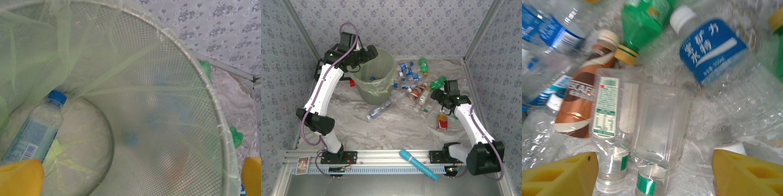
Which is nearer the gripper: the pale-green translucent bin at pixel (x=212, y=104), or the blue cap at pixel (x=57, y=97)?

The pale-green translucent bin

